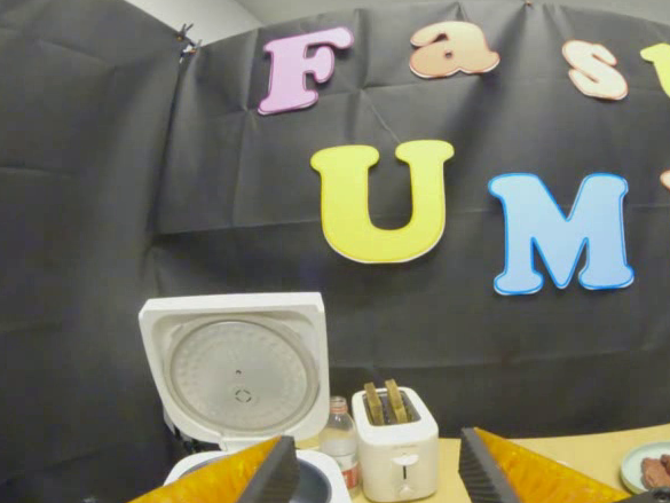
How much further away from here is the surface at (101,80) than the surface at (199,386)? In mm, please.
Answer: 349 millimetres
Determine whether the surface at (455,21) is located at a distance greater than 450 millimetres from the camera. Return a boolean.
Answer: true
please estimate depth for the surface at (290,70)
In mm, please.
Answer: 1028 millimetres
